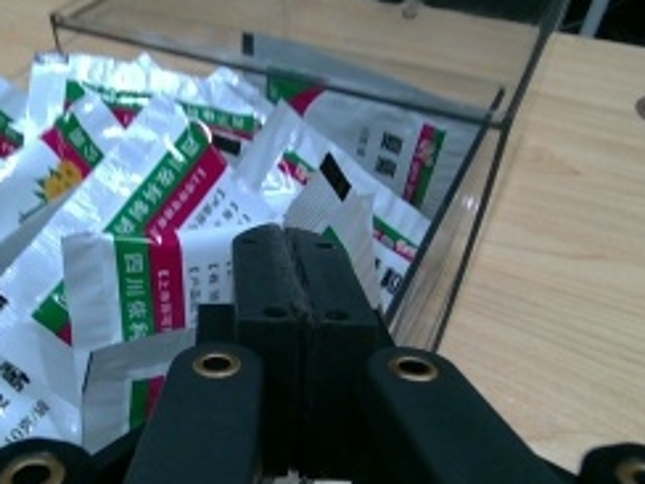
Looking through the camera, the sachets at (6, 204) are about 12 cm away.
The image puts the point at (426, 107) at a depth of 16 cm.
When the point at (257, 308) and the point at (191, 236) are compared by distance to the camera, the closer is the point at (257, 308).
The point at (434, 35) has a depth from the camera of 33 cm.
